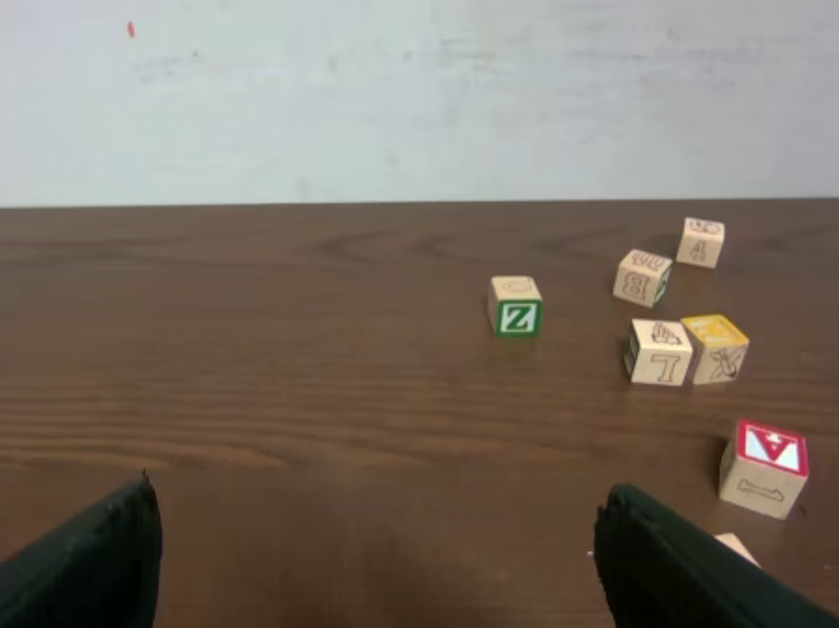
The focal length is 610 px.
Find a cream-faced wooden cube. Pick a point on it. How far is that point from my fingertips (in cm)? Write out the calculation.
Where the fingertips would meet: at (375, 514), depth ≈ 9.5 cm
Cream-faced wooden cube: at (644, 271), depth ≈ 43.3 cm
Forward = object depth − fingertip depth = 43.3 − 9.5 = 33.8 cm
Right of the fingertips ≈ 18.9 cm
Down from the fingertips ≈ -5.5 cm
Distance = √(forward² + right² + down²) = √(33.8² + 18.9² + (-5.5)²) = 39.1 cm
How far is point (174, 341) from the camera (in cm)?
41.0
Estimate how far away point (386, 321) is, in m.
0.431
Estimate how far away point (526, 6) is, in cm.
51.8
